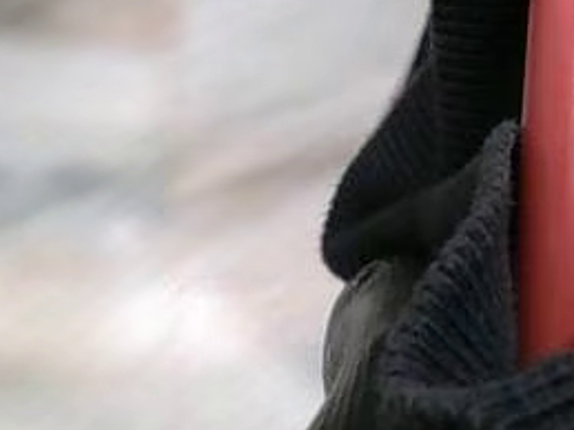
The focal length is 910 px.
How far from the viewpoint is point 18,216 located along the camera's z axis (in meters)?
0.951

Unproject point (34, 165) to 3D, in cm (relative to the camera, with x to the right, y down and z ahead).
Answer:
(-25.2, -5.0, 98.1)

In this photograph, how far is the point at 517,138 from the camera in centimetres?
7.3

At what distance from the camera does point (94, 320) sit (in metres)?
0.891

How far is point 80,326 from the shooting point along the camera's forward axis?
888mm

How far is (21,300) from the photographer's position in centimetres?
90.6

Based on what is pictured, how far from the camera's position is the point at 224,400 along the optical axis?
0.844 metres

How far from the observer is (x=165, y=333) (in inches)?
34.58

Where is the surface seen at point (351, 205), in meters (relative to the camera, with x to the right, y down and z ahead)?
(0.009, -0.001, 0.118)

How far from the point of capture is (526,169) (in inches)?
2.75

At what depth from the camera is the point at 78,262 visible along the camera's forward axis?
0.921 metres
